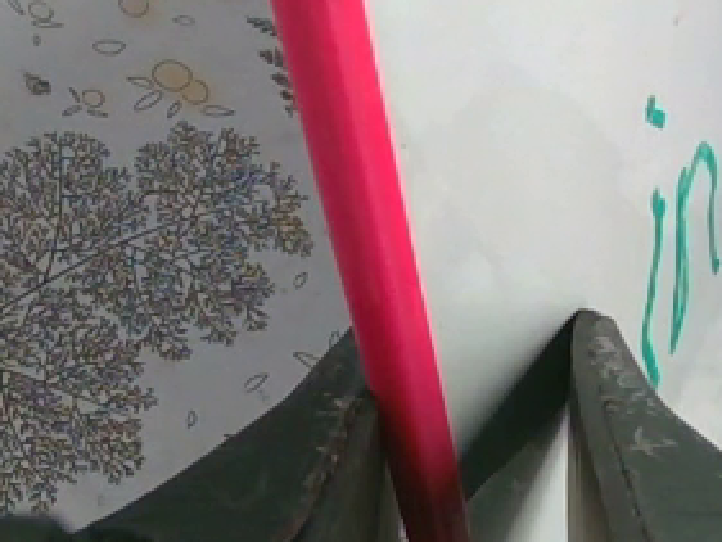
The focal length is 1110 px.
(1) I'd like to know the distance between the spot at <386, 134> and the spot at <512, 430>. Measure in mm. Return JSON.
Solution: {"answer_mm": 50}
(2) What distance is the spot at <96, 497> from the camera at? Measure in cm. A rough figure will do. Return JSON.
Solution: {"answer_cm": 25}
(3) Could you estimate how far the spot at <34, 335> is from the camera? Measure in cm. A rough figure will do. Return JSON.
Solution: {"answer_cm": 26}
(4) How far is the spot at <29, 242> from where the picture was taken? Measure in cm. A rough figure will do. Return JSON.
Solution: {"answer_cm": 27}
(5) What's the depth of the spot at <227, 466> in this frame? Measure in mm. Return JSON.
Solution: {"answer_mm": 97}
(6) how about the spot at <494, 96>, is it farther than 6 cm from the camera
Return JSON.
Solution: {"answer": true}
